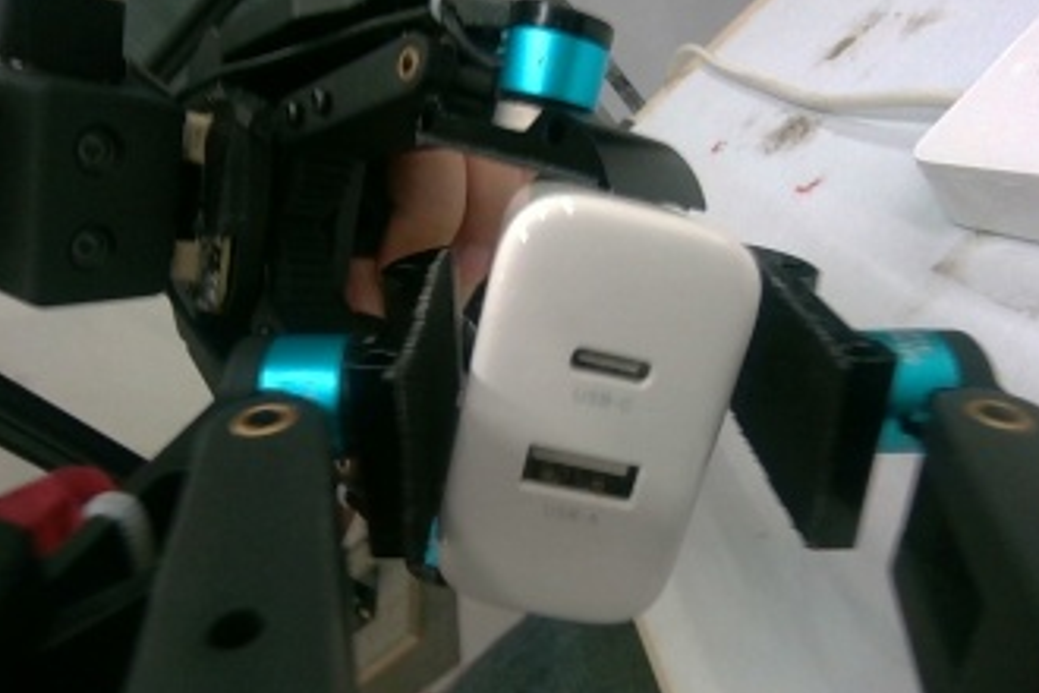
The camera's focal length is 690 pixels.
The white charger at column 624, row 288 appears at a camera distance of 0.086 meters.
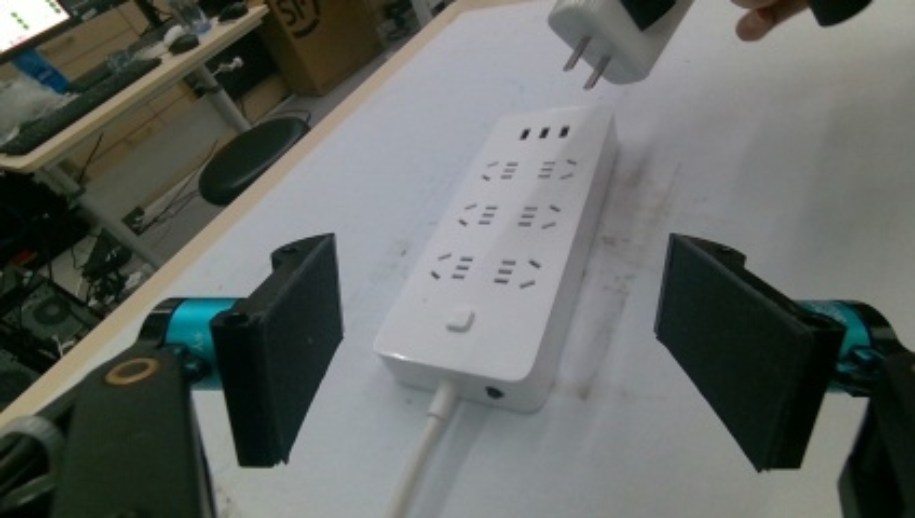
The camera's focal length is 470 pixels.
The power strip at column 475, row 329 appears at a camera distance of 0.222 meters.
